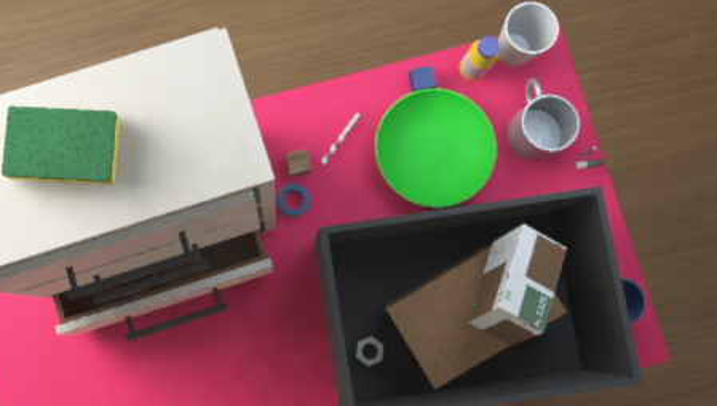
Operator: Estimate depth: the bowl near (435, 147). Report lengths in centimeters. Just the number.
Robot: 153
Operator: Straight-line distance, the cup near (527, 32) to the mug near (542, 125)? Report lengths in centimeters. Just the number.
Robot: 15
Operator: Looking at this photo, is the surface at (35, 64) or the bottle near (479, 58) farther from where the picture was taken?
Robot: surface at (35, 64)
